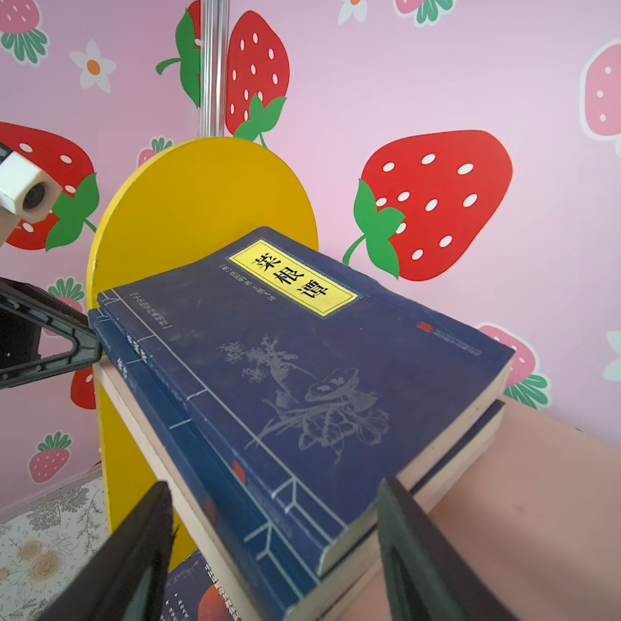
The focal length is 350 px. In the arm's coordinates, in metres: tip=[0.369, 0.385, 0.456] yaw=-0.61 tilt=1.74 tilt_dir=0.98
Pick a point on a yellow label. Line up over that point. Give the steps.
Yellow label: pixel (319, 294)
Where the gripper would land: (266, 534)
Offset right in the picture ≈ 0.025 m
Offset up in the picture ≈ 0.108 m
Picture right, in the arm's axes = (cos(yaw), sin(yaw)) = (cos(-0.61), sin(-0.61)) = (0.820, -0.573)
Picture up, in the arm's axes = (-sin(yaw), cos(yaw)) = (0.573, 0.820)
Move = offset right × picture right + offset up × picture up = 0.025 × (0.820, -0.573) + 0.108 × (0.573, 0.820) = (0.082, 0.074) m
Goal = tip + move = (0.369, 0.385) + (0.082, 0.074) = (0.451, 0.459) m
Length of the move = √(0.082² + 0.074²) = 0.110 m
Lined up to begin with (within 0.02 m)? 0.110 ≥ 0.02, so no
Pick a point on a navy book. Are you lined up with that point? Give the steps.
Navy book: pixel (329, 382)
Where the gripper would land: (266, 534)
Offset right in the picture ≈ 0.023 m
Offset up in the picture ≈ 0.048 m
Picture right, in the arm's axes = (cos(yaw), sin(yaw)) = (cos(-0.61), sin(-0.61)) = (0.820, -0.573)
Picture up, in the arm's axes = (-sin(yaw), cos(yaw)) = (0.573, 0.820)
Move = offset right × picture right + offset up × picture up = 0.023 × (0.820, -0.573) + 0.048 × (0.573, 0.820) = (0.046, 0.026) m
Goal = tip + move = (0.369, 0.385) + (0.046, 0.026) = (0.415, 0.411) m
Length of the move = √(0.046² + 0.026²) = 0.053 m
Lined up (within 0.02 m)? 0.053 ≥ 0.02, so no
